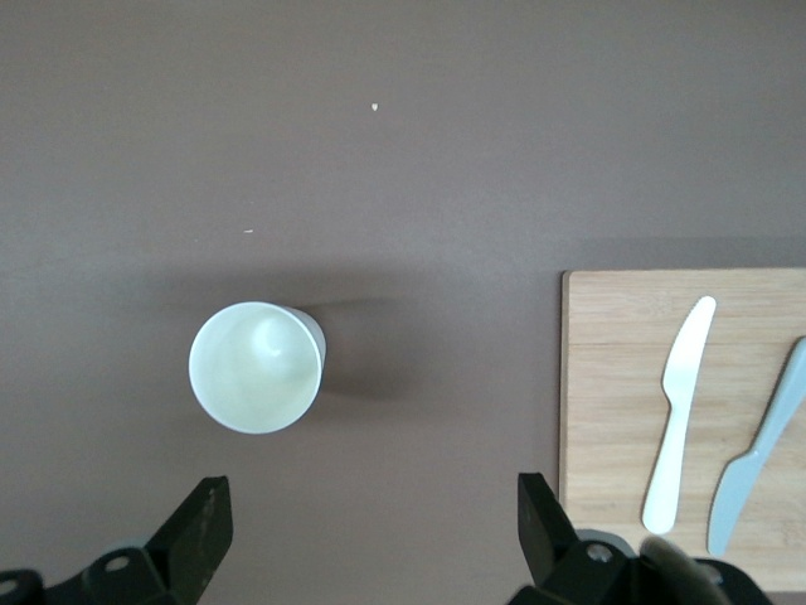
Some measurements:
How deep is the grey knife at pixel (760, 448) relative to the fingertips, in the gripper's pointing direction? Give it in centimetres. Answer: The along-axis distance from the fingertips to the grey knife at pixel (760, 448) works out to 17.4cm.
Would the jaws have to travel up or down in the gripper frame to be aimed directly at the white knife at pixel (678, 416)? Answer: For pointing at the white knife at pixel (678, 416), the required vertical shift in the gripper frame is down.
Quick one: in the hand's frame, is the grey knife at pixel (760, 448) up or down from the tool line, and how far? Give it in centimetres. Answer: The up/down move of the end effector in its own frame that lines it up with the grey knife at pixel (760, 448) is 6.4cm down.
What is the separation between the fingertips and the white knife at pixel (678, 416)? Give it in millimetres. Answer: Measured at the fingertips, my distance to the white knife at pixel (678, 416) is 274mm.
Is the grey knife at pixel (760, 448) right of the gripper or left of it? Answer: From the hand's current position, the grey knife at pixel (760, 448) is to the right.
